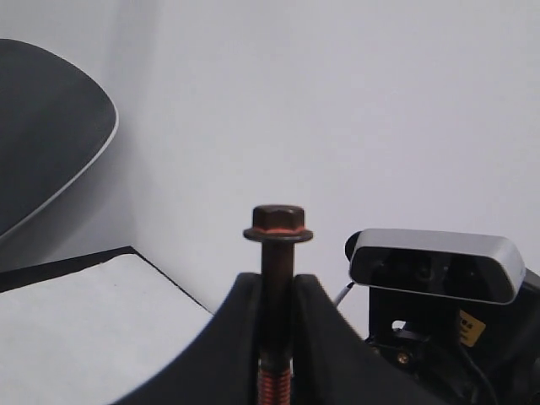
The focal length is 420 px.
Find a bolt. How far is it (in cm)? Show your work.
Location: (278, 227)
Edge pixels: (275, 205), (290, 364)
Size in pixels = sqrt((290 - 275)^2 + (364 - 205)^2) = 160 px
Physical size ≈ 4.3 cm
Depth = focal length * physical size / size in pixels = 420 * 4.3 / 160 = 11.3 cm
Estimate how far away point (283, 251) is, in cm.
11.0
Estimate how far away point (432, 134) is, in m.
0.654
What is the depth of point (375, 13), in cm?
65.9
